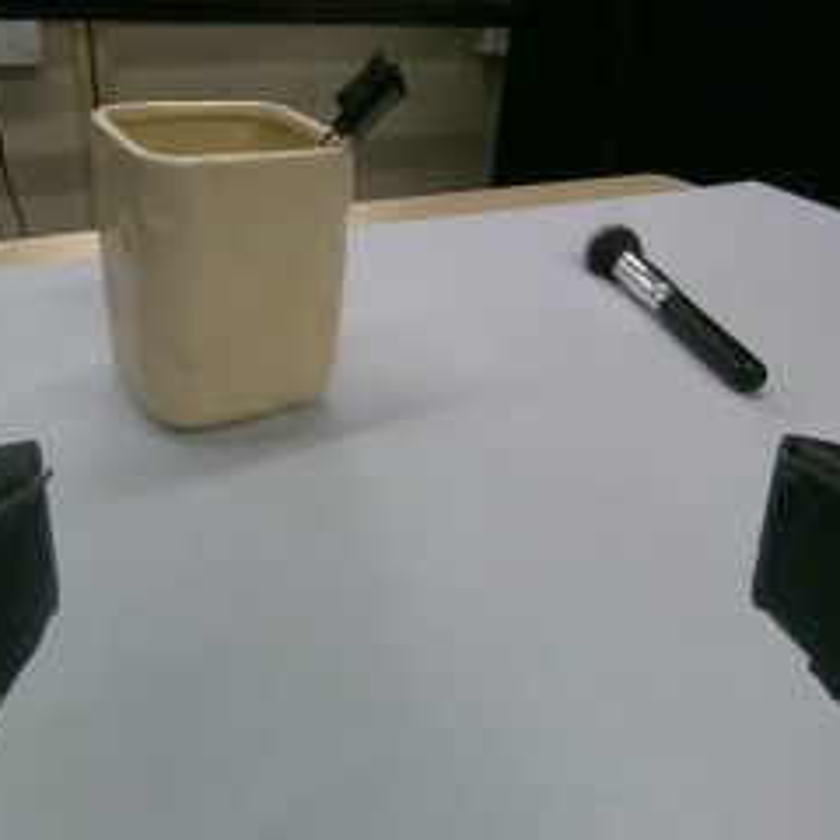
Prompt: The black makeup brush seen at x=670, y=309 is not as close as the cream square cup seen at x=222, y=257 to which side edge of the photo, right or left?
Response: left

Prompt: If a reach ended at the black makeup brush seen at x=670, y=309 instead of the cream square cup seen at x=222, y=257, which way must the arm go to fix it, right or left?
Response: left

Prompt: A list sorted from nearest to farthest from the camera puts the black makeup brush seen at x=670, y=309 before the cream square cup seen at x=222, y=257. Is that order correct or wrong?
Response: wrong

